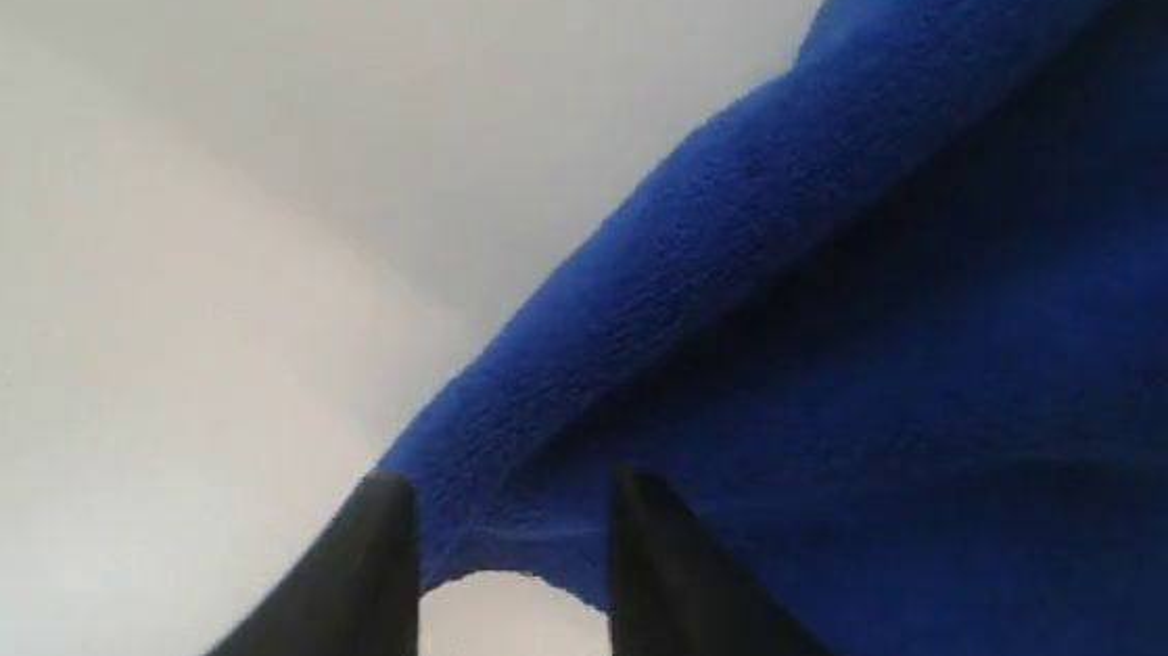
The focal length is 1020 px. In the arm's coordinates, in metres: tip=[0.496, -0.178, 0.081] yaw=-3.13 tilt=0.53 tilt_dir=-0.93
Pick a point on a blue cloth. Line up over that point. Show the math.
Blue cloth: pixel (868, 318)
Where the gripper would land: (561, 515)
Gap right in the image: about 0.040 m
Gap up in the image: about 0.027 m
Image right, in the arm's axes = (cos(yaw), sin(yaw)) = (cos(-3.13), sin(-3.13)) = (-1.000, -0.012)
Image up, in the arm's axes = (-sin(yaw), cos(yaw)) = (0.012, -1.000)
Move = gap right * image right + gap up * image up = 0.040 * (-1.000, -0.012) + 0.027 * (0.012, -1.000) = (-0.040, -0.027) m
New position = tip + move = (0.496, -0.178) + (-0.040, -0.027) = (0.456, -0.205) m
Length of the move = sqrt((-0.040)^2 + (-0.027)^2) = 0.048 m
Already lined up (within 0.02 m)? 0.048 >= 0.02, so no
